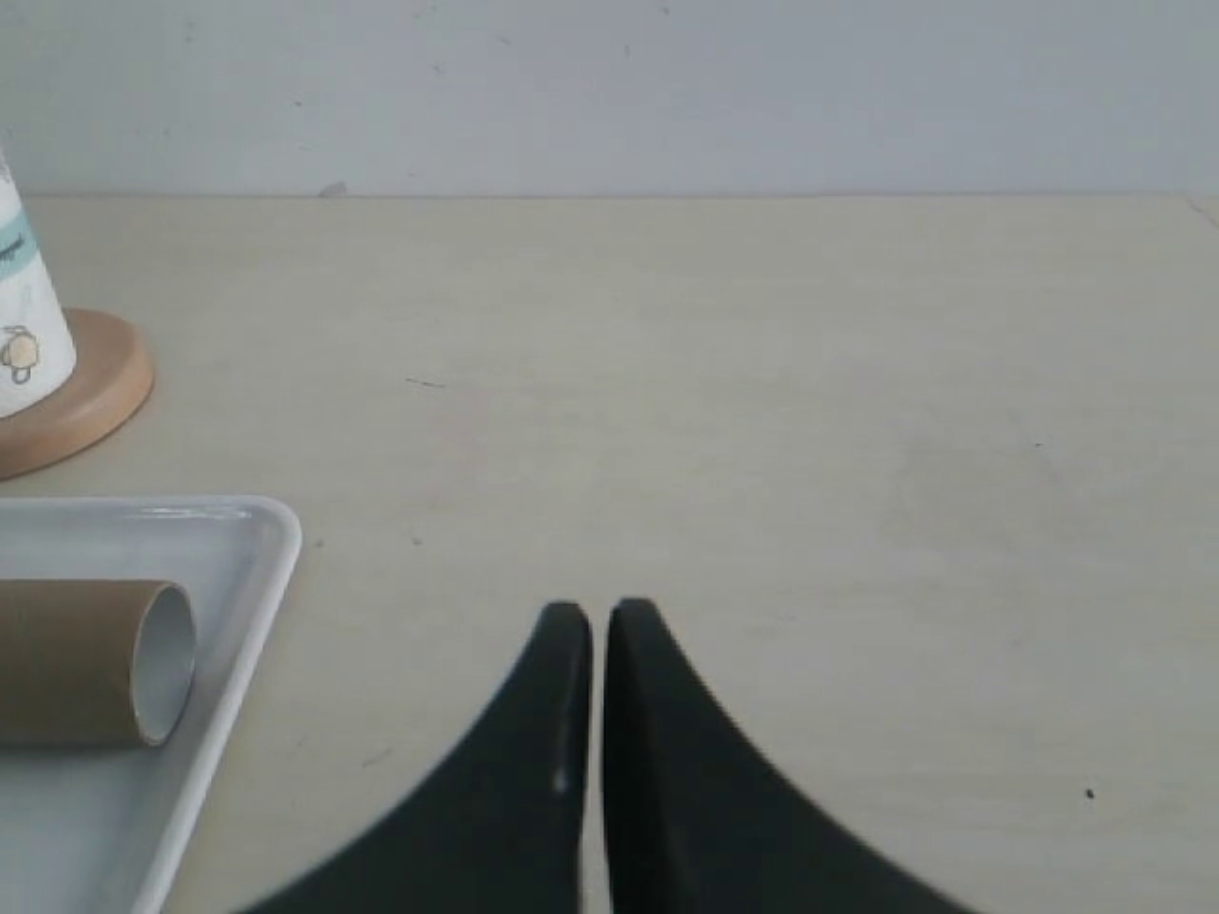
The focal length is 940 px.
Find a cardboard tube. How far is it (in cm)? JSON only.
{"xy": [96, 652], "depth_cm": 28.6}
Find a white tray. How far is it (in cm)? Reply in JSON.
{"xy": [96, 823], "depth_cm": 28.9}
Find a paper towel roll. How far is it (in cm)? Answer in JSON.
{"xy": [35, 341], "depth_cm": 42.9}
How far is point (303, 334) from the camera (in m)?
0.527
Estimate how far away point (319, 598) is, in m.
0.364
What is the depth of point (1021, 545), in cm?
37.9
